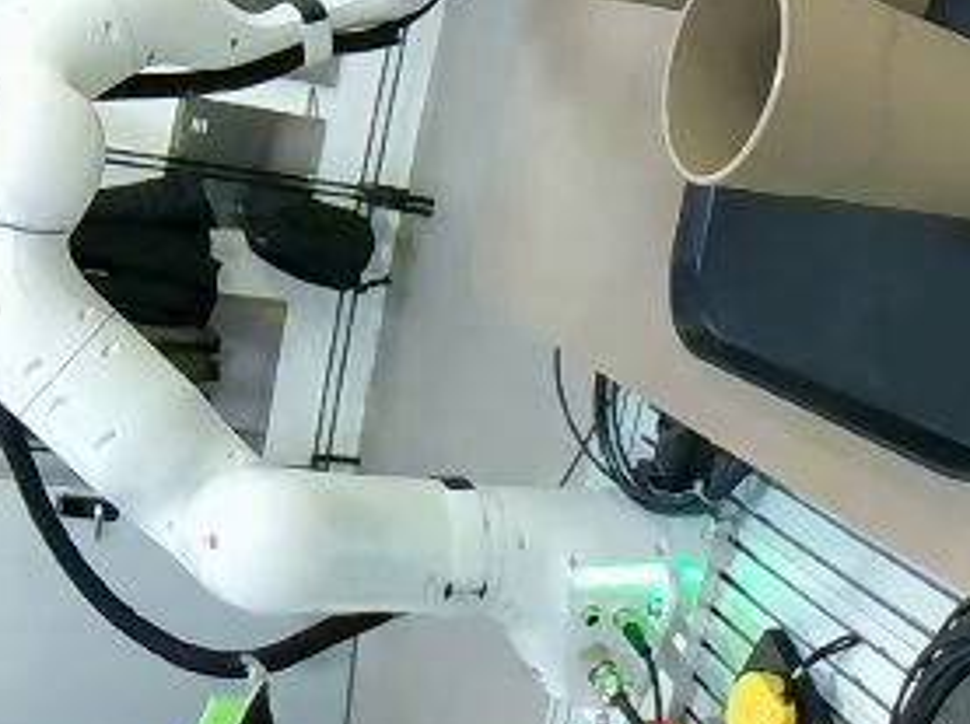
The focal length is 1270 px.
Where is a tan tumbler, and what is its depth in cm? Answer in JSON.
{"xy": [810, 89], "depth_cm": 41.3}
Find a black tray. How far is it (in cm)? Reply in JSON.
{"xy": [926, 334], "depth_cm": 57.1}
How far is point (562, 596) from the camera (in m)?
0.99
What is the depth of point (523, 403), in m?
3.17
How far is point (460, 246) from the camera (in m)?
3.77
